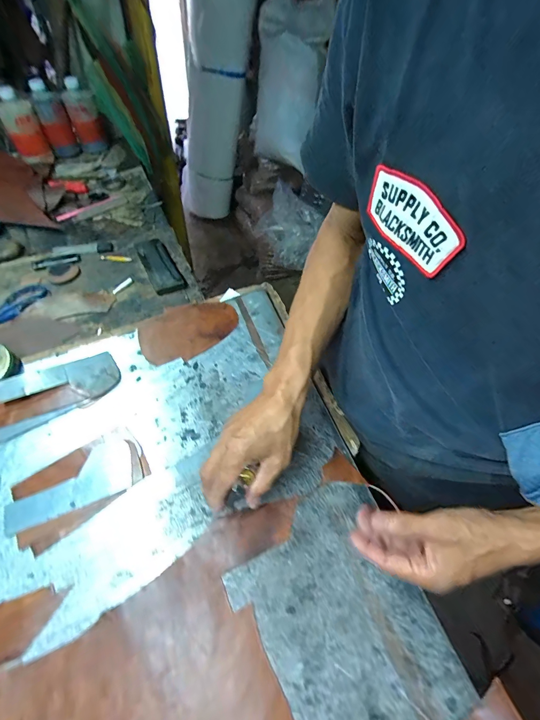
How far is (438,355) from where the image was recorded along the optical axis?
0.27 m

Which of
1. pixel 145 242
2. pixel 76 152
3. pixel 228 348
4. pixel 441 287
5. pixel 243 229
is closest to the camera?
pixel 441 287

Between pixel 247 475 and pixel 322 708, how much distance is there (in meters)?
0.21

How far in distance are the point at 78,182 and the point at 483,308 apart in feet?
3.05

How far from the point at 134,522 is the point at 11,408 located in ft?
0.75

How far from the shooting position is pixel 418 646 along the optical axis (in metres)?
0.33

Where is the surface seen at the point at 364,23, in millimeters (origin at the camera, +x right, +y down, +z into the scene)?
(58, -207, 204)

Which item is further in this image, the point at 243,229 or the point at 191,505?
the point at 243,229

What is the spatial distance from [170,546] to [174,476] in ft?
0.25

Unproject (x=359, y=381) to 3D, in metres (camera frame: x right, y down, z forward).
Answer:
(0.103, 0.025, 0.382)

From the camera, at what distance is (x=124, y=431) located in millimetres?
436

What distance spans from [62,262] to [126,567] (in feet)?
1.78

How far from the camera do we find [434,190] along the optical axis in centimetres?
20.3

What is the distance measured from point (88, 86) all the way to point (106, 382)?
0.78 metres

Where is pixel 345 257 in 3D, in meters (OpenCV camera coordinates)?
(0.088, -0.119, 0.385)

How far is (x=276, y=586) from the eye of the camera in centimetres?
35.2

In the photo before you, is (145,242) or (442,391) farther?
(145,242)

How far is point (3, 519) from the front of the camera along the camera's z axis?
1.223 feet

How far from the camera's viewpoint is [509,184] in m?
0.17

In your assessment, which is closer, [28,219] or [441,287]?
[441,287]

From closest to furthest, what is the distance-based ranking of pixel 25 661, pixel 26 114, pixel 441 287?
pixel 441 287
pixel 25 661
pixel 26 114

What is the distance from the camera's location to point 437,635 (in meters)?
0.33

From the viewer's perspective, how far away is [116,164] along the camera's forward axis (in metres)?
0.87
